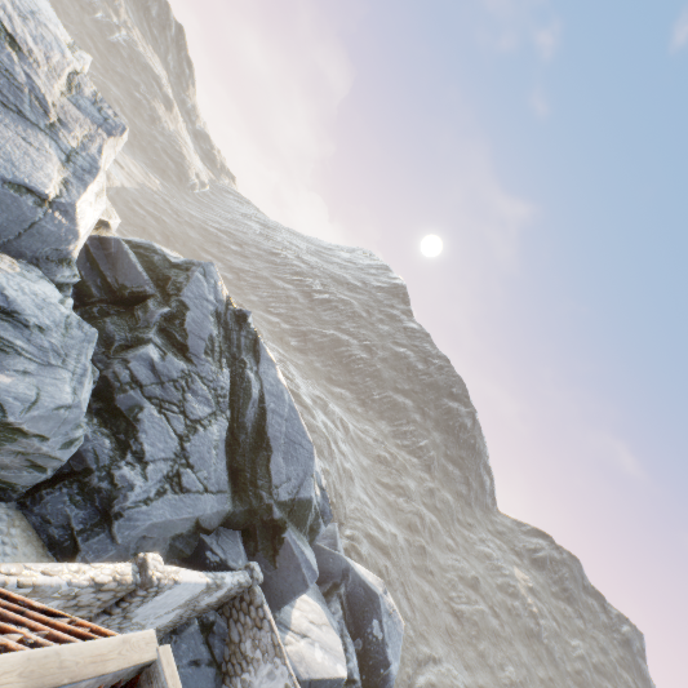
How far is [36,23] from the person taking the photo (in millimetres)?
13739

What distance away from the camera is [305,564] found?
16.1m

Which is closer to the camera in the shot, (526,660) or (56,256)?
(56,256)

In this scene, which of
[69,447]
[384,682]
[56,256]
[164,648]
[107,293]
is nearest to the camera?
[164,648]

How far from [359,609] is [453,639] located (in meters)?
36.0

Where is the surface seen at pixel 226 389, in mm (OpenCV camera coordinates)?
(-4729, 1828, 16555)

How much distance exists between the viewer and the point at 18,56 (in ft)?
40.8

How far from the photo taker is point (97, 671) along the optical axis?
2.29 metres

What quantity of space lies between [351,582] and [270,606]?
24.0ft

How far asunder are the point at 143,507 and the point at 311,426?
3289 centimetres

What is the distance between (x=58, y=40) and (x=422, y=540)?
6219 centimetres

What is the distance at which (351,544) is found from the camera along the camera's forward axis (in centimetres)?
3765

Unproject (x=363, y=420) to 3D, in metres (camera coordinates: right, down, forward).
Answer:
(3.61, 14.63, 78.58)

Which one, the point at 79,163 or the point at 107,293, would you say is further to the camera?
the point at 107,293

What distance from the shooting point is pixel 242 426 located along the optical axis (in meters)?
16.9

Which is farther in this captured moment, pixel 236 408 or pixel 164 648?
pixel 236 408

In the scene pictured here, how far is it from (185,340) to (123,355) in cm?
236

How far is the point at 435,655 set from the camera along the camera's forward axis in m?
40.6

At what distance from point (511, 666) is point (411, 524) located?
2150 cm

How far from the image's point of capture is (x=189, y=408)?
14532 millimetres

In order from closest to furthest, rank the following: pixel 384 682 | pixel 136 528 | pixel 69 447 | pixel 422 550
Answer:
pixel 69 447 < pixel 136 528 < pixel 384 682 < pixel 422 550

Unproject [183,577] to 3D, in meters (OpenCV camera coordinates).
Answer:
(-3.83, 5.59, 9.75)

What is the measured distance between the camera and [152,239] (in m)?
72.9
